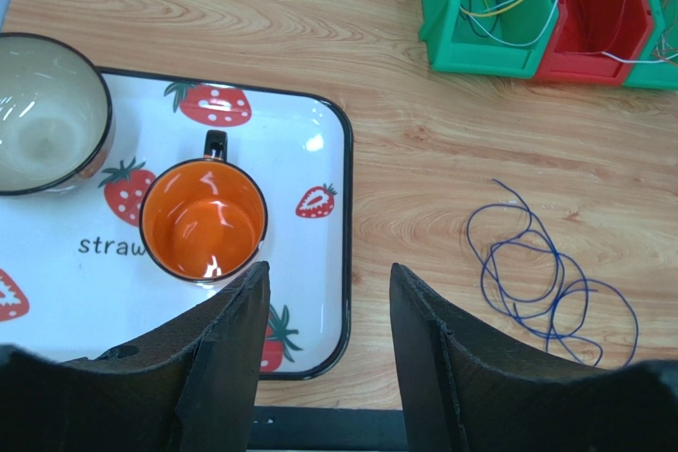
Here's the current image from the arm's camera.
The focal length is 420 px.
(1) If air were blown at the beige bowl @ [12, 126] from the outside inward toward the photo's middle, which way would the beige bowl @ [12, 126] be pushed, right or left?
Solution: right
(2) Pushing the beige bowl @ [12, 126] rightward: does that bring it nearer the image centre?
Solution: yes
